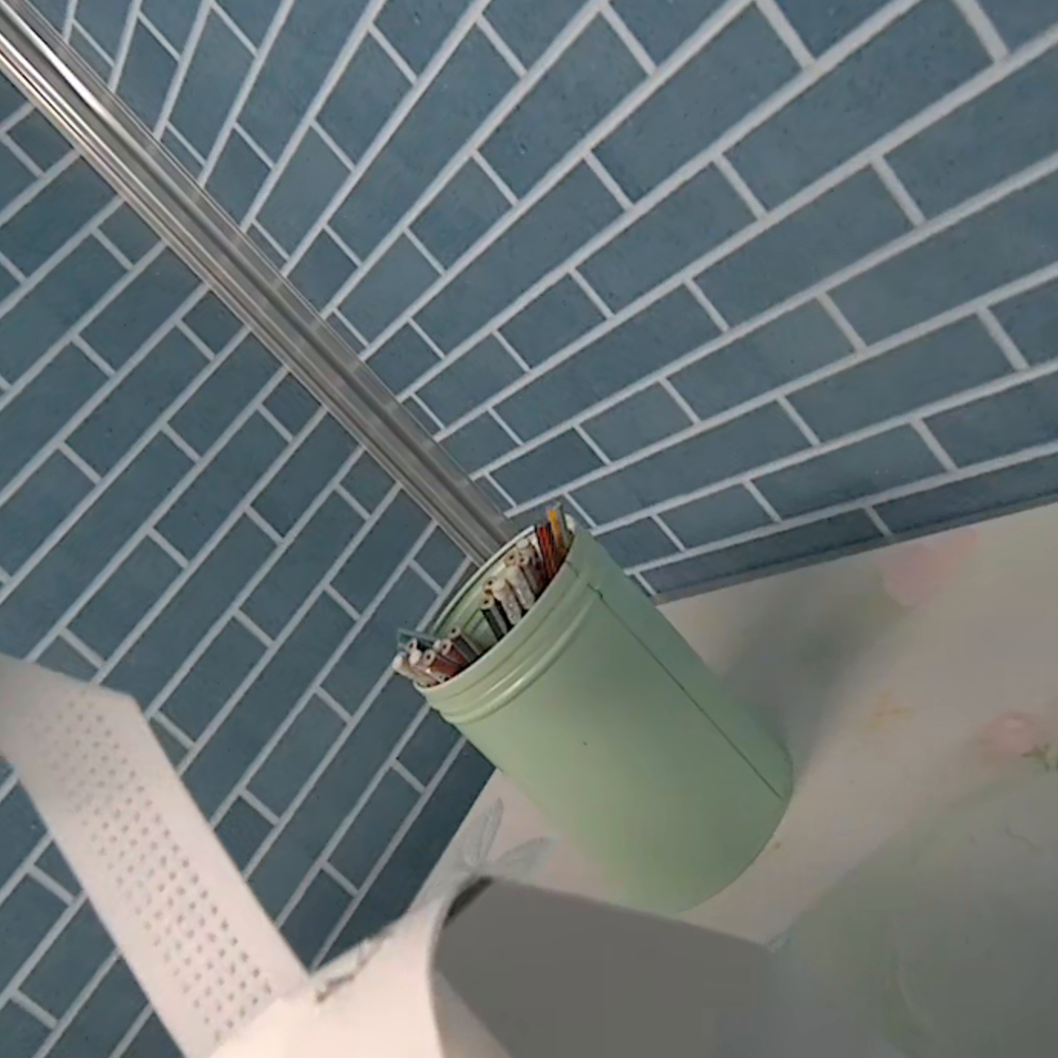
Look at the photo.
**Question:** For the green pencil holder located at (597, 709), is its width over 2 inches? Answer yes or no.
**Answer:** yes

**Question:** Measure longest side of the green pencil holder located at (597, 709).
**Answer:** It measures roughly 6.2 inches.

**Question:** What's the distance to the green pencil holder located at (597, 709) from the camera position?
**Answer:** It's about 18.2 inches away.

